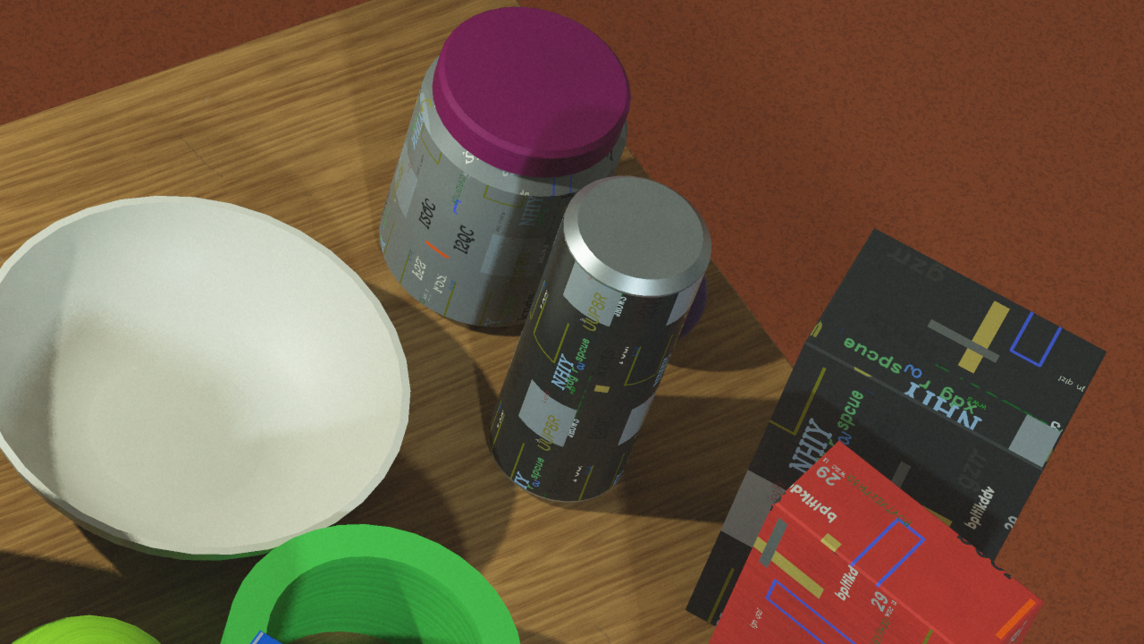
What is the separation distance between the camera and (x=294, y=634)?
59.07 inches

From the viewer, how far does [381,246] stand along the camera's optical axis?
1.613 metres

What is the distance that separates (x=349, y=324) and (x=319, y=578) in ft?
0.393

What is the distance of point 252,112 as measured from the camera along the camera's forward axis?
5.403 feet

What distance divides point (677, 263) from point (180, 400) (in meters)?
0.202

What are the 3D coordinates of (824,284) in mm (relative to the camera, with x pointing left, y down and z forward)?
(-158, -23, 2660)

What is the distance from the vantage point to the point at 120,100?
163.5cm

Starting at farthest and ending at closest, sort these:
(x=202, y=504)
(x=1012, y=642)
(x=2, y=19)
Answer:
1. (x=2, y=19)
2. (x=202, y=504)
3. (x=1012, y=642)

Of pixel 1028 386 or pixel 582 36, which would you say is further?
pixel 582 36

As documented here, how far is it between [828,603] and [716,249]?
4.173 feet

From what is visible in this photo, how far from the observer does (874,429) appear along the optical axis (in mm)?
1437

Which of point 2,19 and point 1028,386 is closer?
point 1028,386

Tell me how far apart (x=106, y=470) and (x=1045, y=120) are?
4.474 feet

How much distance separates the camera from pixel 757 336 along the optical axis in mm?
1636

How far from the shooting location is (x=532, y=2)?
2.749m

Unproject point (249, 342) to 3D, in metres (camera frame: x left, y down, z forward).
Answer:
(0.119, 0.007, 1.569)

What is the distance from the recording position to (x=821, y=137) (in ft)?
8.974
